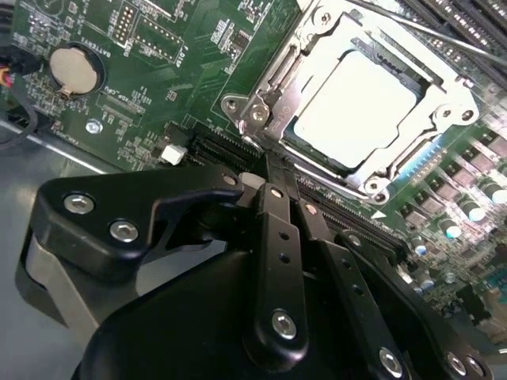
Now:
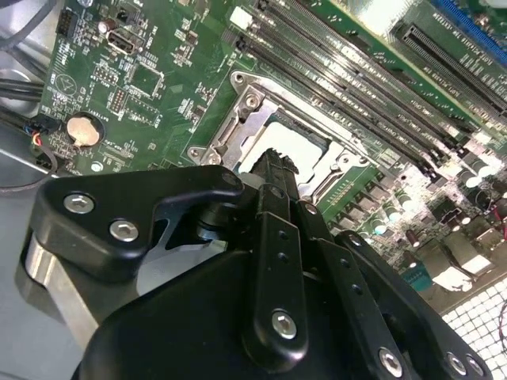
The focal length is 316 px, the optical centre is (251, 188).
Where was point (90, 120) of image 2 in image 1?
[84, 55]
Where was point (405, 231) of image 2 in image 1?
[505, 218]
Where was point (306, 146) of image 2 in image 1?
[393, 91]
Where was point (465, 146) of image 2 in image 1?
out of view
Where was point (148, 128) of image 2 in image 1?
[167, 68]
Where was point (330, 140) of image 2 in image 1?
[429, 83]
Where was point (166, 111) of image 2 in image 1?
[194, 40]
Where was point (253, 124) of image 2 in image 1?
[322, 57]
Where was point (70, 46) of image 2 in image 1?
out of view
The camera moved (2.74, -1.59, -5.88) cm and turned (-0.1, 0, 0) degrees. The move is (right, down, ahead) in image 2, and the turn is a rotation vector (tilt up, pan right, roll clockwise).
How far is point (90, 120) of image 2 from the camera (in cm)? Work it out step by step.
Match in image 1: (84, 55)
Lens distortion: small
Without the rotation = (84, 55) rotated by (0.1, 0, 0) degrees = (84, 54)
Parallax in y = 54 − 120 = -66 px
Pixels from centre = 54 − 188 = -134 px
Depth = (focal length × move down − pixels from centre × move ahead) ÷ parallax = (316 × (-1.59) − (-134) × (-5.88)) ÷ (-66) = (-502.44 − 787.92) ÷ (-66) = -1290.36 ÷ (-66) = 19.6 cm
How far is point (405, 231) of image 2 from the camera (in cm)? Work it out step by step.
Match in image 1: (505, 218)
Lens distortion: small
Without the rotation = (505, 218) rotated by (0.1, 0, 0) degrees = (505, 217)
Parallax in x = 505 − 405 = 100 px
Pixels from centre = 505 − 251 = 254 px
Depth = (focal length × move right − pixels from centre × move ahead) ÷ parallax = (316 × 2.74 − 254 × (-5.88)) ÷ 100 = (865.84 − (-1493.52)) ÷ 100 = 2359.36 ÷ 100 = 23.6 cm
